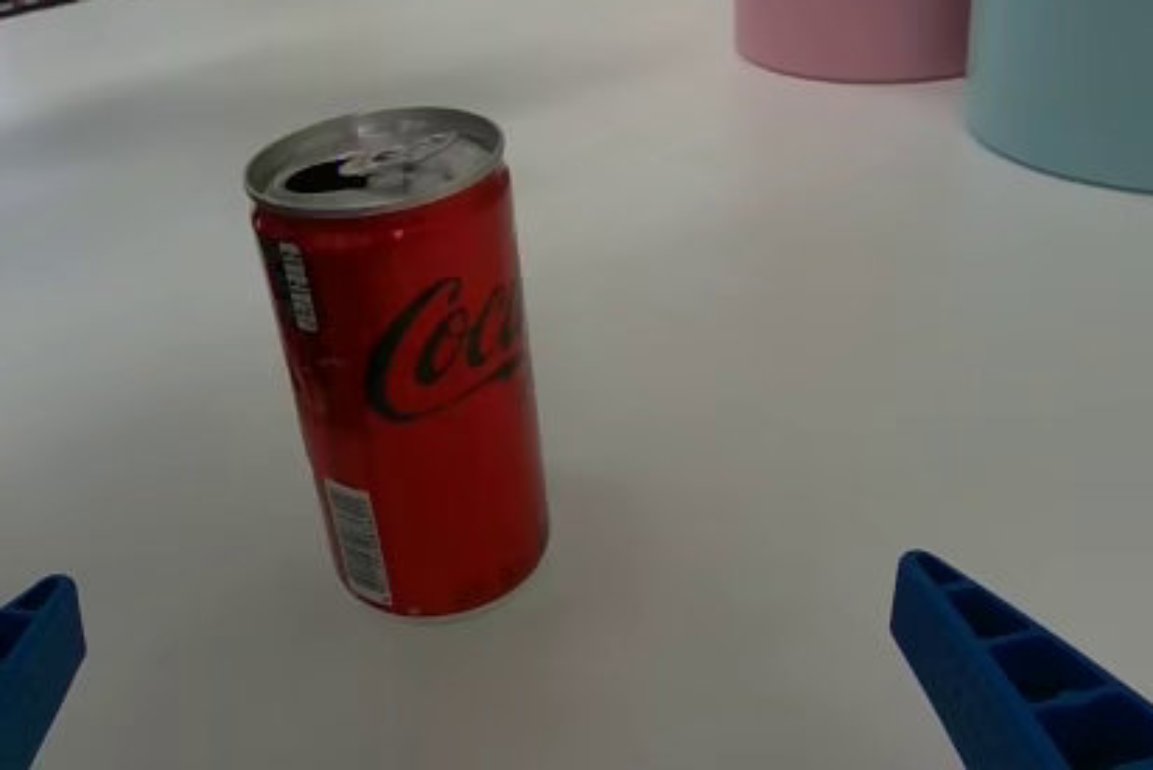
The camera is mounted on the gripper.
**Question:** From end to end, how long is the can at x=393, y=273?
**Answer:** 11.1 cm.

